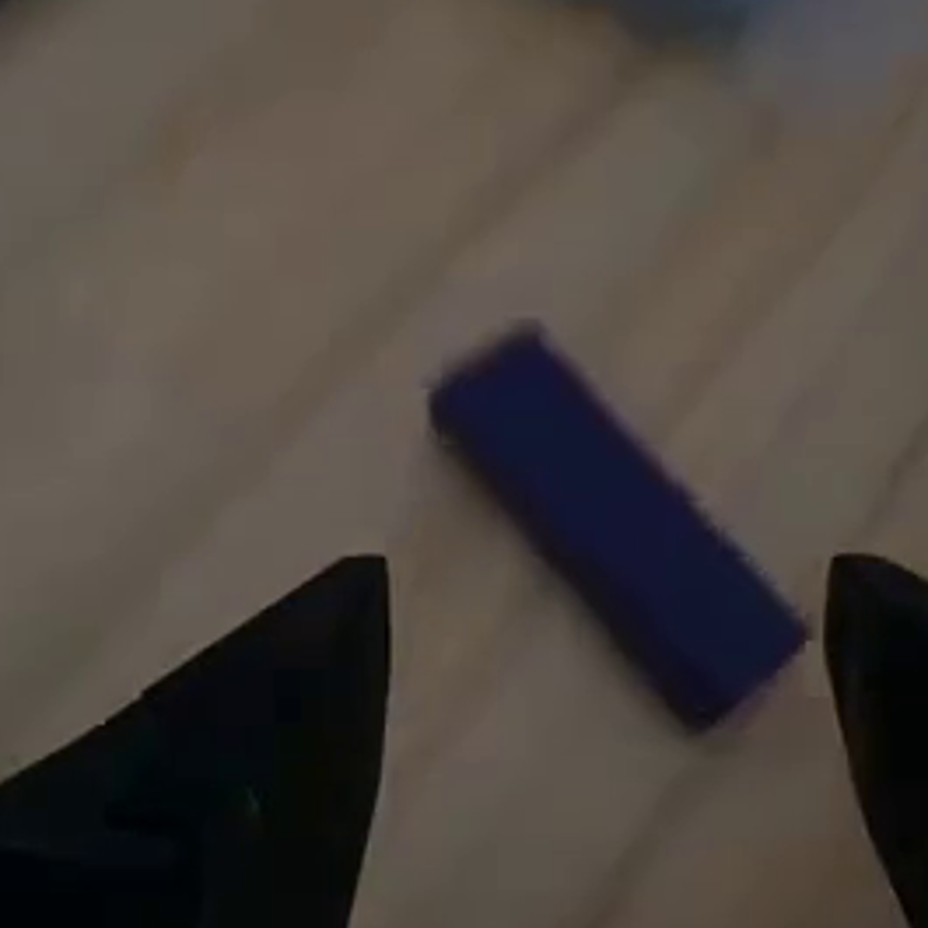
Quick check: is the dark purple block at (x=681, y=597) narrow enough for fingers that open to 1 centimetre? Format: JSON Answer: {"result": false}
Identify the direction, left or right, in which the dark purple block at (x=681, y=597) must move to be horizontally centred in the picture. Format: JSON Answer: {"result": "left"}
